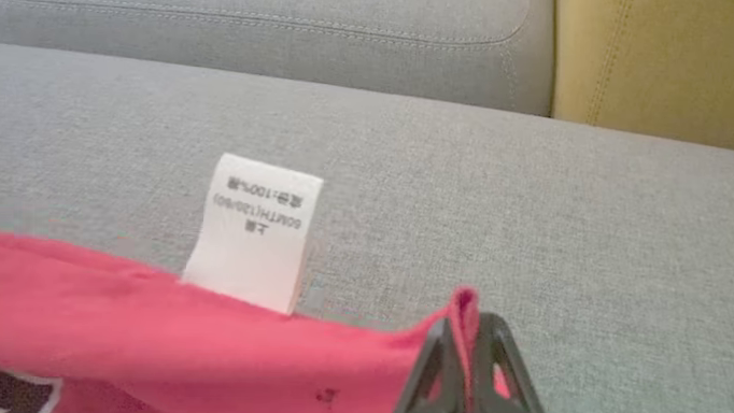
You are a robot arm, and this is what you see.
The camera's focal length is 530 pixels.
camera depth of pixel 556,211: 0.24m.
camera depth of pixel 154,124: 0.30m.
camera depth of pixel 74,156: 0.28m.
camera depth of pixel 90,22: 0.54m.
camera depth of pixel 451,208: 0.24m.
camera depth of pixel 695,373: 0.17m.
